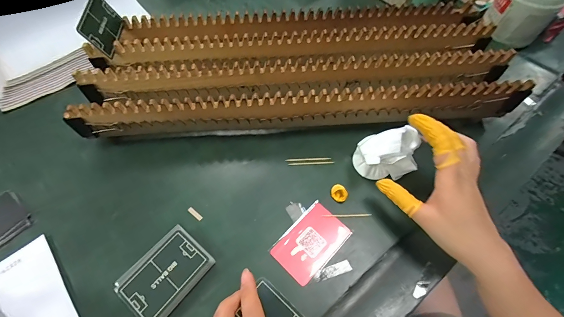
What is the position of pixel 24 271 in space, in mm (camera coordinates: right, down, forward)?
(-290, 127, 320)

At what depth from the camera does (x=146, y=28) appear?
0.430m

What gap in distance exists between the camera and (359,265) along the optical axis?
1.057ft

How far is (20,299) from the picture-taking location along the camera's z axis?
1.006 feet

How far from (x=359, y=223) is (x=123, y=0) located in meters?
0.573

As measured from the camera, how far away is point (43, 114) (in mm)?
434

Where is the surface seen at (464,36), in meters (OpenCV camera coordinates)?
(0.267, -0.178, 0.413)

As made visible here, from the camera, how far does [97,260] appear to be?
32.3cm

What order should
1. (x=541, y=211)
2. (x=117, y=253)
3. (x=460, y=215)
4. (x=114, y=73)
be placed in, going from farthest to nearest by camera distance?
(x=541, y=211) → (x=114, y=73) → (x=117, y=253) → (x=460, y=215)

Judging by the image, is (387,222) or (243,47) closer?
(387,222)

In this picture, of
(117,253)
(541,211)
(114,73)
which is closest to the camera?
(117,253)

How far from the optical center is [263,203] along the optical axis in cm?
35.8

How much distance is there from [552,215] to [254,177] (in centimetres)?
132.8

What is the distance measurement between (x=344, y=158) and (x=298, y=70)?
0.135 metres

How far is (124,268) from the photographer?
1.062 feet

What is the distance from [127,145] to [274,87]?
227mm

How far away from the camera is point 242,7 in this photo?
0.559 meters

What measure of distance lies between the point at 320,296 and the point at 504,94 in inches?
13.18

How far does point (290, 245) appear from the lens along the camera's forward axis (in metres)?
0.332

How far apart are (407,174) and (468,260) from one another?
11.3 cm

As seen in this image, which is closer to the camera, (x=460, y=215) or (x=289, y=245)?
(x=460, y=215)

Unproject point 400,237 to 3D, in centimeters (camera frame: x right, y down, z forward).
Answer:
(14.4, 9.6, 34.3)

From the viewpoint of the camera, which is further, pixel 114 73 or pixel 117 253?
pixel 114 73
